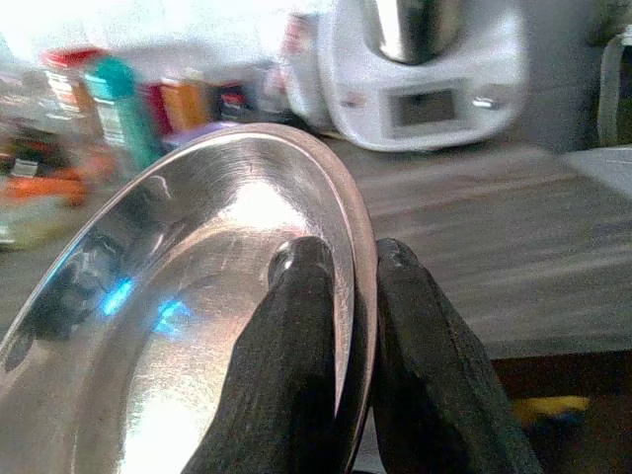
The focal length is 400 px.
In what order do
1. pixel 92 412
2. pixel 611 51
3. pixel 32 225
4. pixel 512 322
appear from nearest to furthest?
pixel 92 412 → pixel 512 322 → pixel 32 225 → pixel 611 51

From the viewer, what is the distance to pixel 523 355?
218mm

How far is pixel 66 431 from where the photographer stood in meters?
0.149

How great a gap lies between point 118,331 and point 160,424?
2.06 inches

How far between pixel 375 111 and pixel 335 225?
46.8 cm

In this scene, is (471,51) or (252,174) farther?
(471,51)

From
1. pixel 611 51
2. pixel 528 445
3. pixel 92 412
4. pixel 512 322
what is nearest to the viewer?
pixel 528 445

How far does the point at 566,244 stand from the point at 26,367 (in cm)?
33.8

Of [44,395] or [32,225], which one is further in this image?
[32,225]

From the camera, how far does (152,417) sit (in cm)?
13.9

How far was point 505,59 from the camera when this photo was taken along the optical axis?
506mm

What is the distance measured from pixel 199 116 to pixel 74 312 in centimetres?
64.7

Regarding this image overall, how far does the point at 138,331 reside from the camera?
0.168 metres

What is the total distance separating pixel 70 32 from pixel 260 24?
1.252 ft

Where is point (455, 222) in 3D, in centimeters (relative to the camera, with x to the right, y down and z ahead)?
(12.7, -0.9, 36.3)

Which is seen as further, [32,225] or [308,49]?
[308,49]

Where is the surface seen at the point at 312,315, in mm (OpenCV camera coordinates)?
(-1, 14, 68)

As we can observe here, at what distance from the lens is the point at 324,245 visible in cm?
8.9

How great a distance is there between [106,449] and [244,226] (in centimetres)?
9.3

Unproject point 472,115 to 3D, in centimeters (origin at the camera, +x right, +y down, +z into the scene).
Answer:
(19.7, -14.8, 50.2)

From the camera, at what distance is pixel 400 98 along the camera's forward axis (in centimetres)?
53.1

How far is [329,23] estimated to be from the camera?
1.914 ft

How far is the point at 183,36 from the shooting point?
779 millimetres
